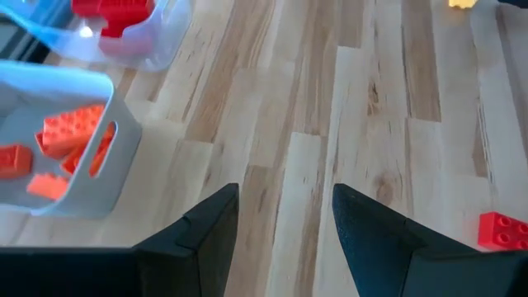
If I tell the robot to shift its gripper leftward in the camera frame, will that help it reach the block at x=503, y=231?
No
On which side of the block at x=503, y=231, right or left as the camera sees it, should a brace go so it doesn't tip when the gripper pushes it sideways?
Right
